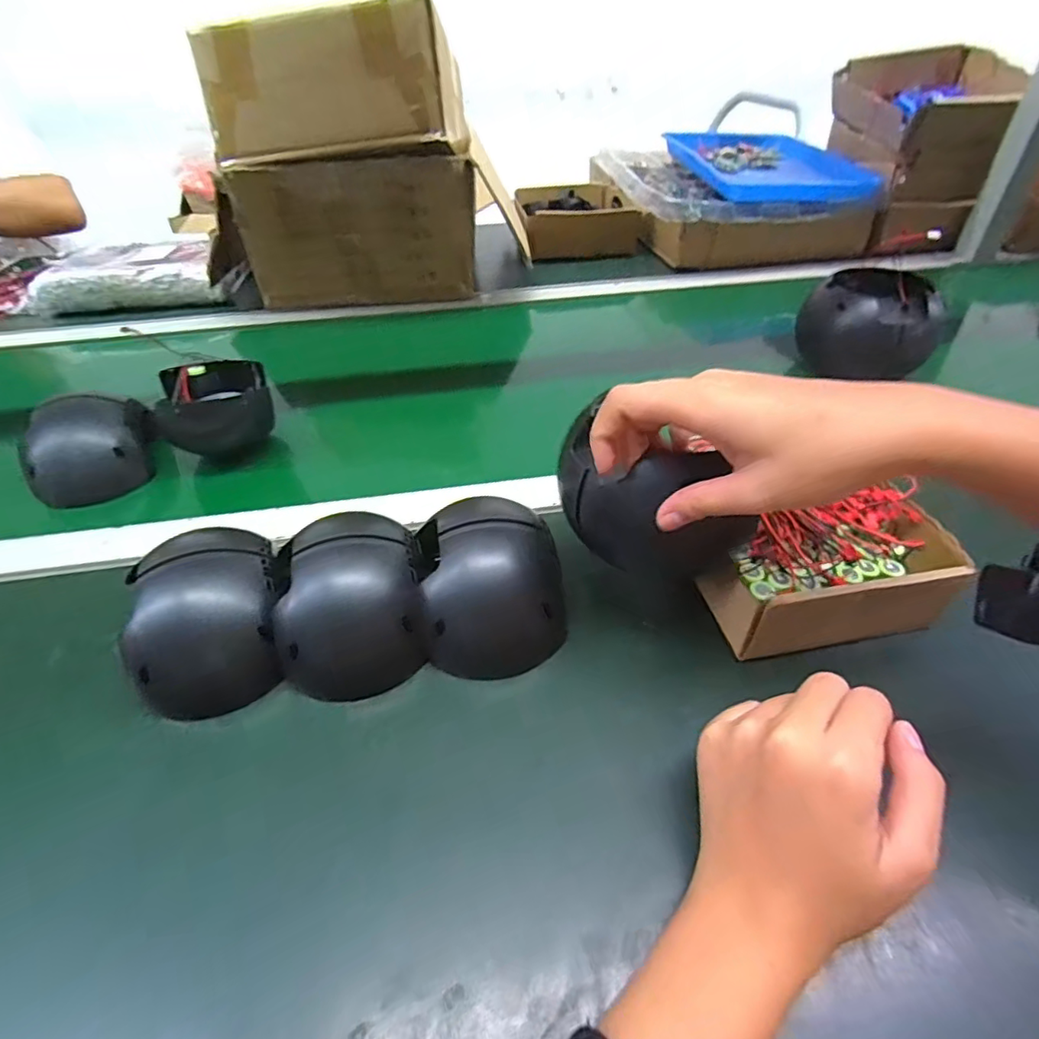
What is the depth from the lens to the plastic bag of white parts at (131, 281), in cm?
83.1
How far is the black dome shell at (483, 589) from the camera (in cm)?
36.7
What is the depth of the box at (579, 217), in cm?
97.2
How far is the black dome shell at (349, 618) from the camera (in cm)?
35.4
